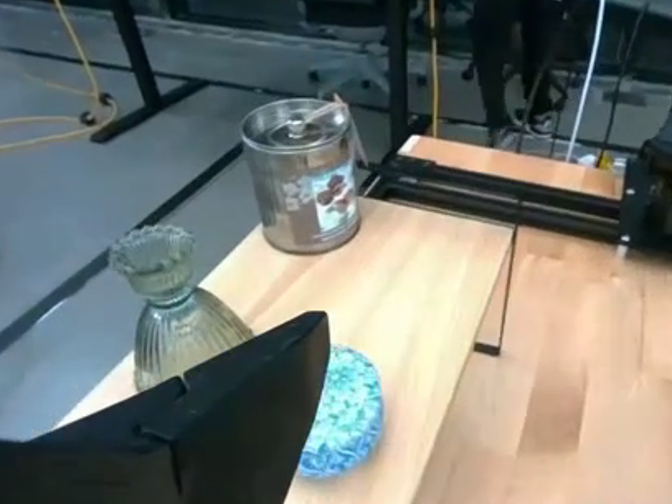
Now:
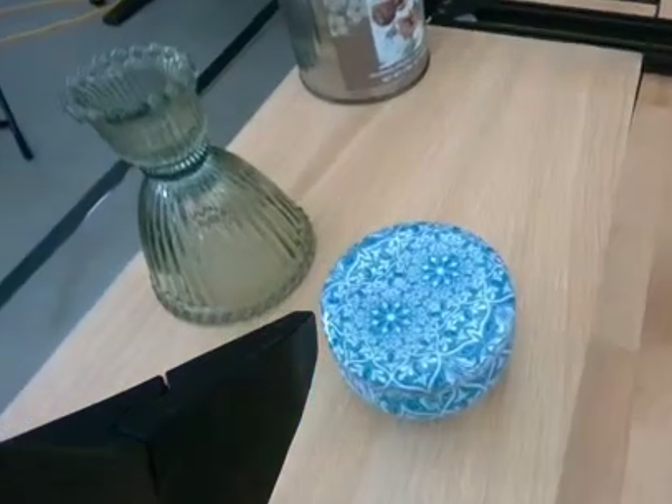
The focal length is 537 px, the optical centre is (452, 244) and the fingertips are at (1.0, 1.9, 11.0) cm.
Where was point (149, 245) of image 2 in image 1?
[141, 351]
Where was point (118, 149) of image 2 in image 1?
[135, 288]
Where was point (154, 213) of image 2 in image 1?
[149, 330]
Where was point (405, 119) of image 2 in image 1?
[335, 269]
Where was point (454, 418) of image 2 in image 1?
[335, 477]
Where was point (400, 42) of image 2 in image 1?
[336, 215]
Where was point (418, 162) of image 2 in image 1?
[340, 301]
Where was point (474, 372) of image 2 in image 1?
[347, 442]
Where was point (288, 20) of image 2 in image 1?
[256, 193]
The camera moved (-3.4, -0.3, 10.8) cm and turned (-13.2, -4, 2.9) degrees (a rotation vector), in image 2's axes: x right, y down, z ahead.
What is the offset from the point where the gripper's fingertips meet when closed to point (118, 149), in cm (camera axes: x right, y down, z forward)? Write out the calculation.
Same point in image 1: (135, 288)
Lens distortion: small
With the camera's turn undone = (135, 288) rotated by (13.2, 4, -2.9) degrees = (182, 179)
Disparity in x = 182 − 118 = 64 px
Pixels from centre = 182 − 452 = -270 px
Depth = (focal length × move right − pixels from centre × move ahead) / disparity = (537 × (-3.4) − (-270) × 10.8) / 64 = (-1825.8 − (-2916)) / 64 = 1090.2 / 64 = 17.0 cm
Right of the camera = (x − centre x) × depth / focal length = (118 − 452) × 17.0 / 537 = -10.6 cm
Down from the camera = (y − centre y) × depth / focal length = (149 − 244) × 17.0 / 537 = -3.0 cm
From the fingertips = (right, down, depth) − fingertips = (-10.6, -3.0, 17.0) − (1.0, 1.9, 11.0) = (-11.6, -4.9, 6.0) cm
Between the fingers? no
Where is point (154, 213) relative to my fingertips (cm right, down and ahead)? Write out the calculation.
Same point in image 1: (149, 330)
Lens distortion: small
With the camera's turn undone = (149, 330) rotated by (13.2, 4, -2.9) degrees = (202, 218)
Disparity in x = 202 − 154 = 48 px
Pixels from centre = 202 − 452 = -250 px
Depth = (focal length × move right − pixels from centre × move ahead) / disparity = (537 × (-3.4) − (-250) × 10.8) / 48 = (-1825.8 − (-2700)) / 48 = 874.2 / 48 = 18.2 cm
Right of the camera = (x − centre x) × depth / focal length = (154 − 452) × 18.2 / 537 = -10.1 cm
Down from the camera = (y − centre y) × depth / focal length = (213 − 244) × 18.2 / 537 = -1.1 cm
From the fingertips = (right, down, depth) − fingertips = (-10.1, -1.1, 18.2) − (1.0, 1.9, 11.0) = (-11.1, -3.0, 7.2) cm
Between the fingers? no
